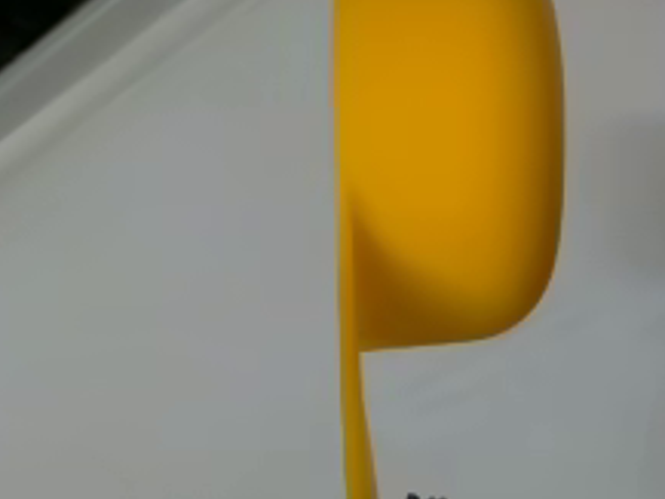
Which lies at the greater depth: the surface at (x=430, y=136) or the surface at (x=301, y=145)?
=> The surface at (x=301, y=145), I'd say.
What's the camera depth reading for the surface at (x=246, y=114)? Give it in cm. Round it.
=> It's about 41cm away.
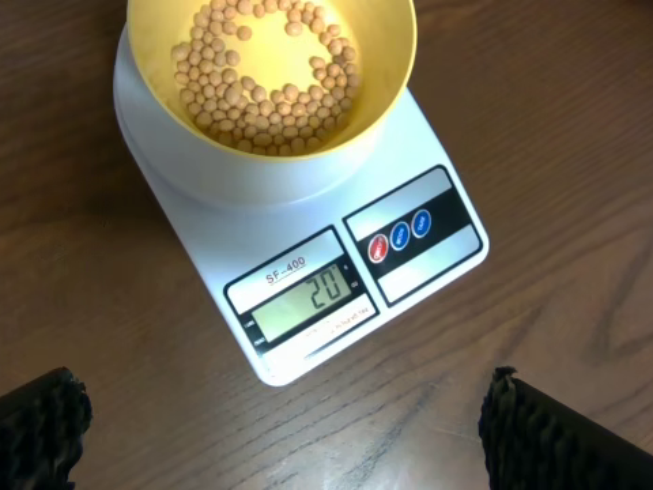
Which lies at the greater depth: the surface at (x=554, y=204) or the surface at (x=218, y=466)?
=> The surface at (x=554, y=204), I'd say.
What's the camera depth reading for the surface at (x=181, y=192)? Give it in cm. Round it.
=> It's about 22cm away.
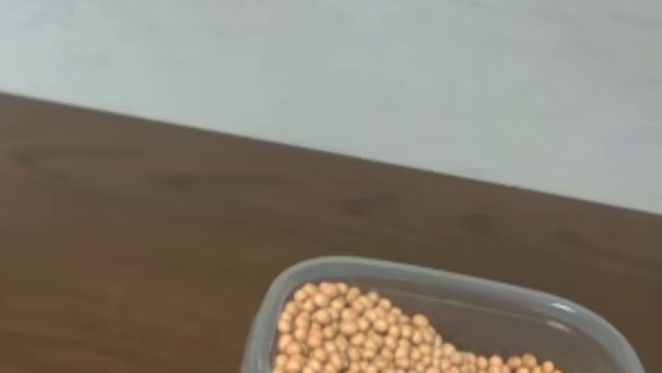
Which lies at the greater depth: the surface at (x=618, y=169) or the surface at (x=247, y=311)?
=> The surface at (x=618, y=169), I'd say.
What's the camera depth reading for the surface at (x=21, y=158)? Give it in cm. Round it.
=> It's about 53cm away.
